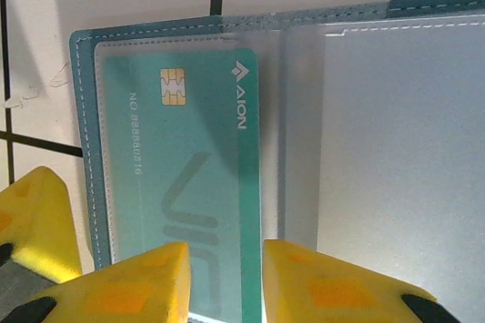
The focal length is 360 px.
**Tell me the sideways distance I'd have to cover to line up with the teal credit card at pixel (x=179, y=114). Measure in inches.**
Left by 0.5 in.

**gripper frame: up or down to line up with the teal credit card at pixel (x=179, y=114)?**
Up.

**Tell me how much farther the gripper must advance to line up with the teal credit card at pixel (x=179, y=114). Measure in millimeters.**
32 mm.

